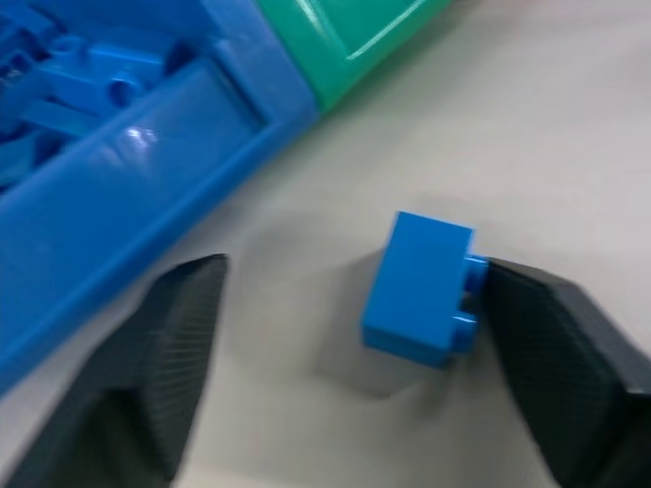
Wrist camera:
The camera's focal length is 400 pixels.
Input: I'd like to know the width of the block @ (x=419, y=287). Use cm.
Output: 2.0 cm
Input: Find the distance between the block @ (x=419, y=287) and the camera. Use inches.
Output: 3.5 in
